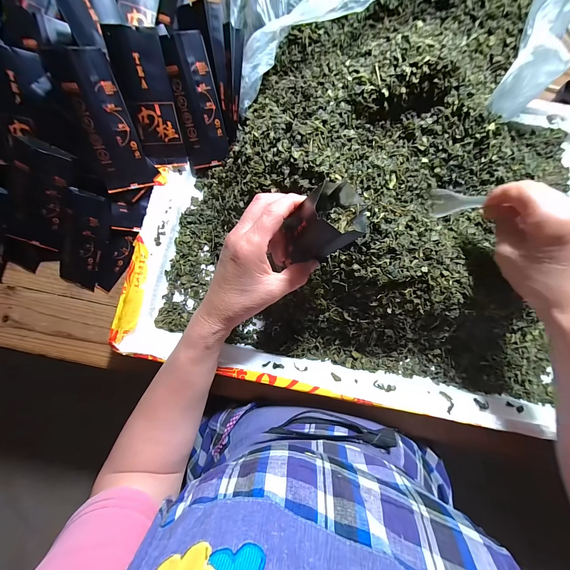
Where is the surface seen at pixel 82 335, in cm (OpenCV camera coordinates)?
(-28.0, 6.9, 34.0)

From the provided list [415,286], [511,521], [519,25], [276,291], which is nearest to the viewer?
[276,291]

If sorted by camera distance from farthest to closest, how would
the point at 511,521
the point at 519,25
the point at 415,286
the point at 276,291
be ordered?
the point at 511,521 > the point at 519,25 > the point at 415,286 > the point at 276,291

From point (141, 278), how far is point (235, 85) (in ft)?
0.888

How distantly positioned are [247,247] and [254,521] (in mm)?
184

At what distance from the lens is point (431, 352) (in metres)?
0.319

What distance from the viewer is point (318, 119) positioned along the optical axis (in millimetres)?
256

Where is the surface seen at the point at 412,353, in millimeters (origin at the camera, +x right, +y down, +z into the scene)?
(166, 89, 320)

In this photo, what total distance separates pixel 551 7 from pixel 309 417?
0.493 m

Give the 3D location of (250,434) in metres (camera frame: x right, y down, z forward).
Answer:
(-0.042, 0.180, 0.296)

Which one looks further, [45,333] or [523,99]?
[45,333]

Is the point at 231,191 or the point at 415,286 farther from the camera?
the point at 231,191

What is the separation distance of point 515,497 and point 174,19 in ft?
3.130

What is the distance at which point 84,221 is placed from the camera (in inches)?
12.56

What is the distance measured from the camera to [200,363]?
244 millimetres

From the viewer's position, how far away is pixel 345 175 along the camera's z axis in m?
0.249

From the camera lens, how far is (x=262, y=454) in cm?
20.5

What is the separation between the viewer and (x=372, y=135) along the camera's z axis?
283mm

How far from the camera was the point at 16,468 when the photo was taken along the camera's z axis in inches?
32.47

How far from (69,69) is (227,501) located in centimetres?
39.8

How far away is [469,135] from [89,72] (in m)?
0.422

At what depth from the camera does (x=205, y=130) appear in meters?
0.319

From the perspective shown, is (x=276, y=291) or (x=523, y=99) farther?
(x=523, y=99)
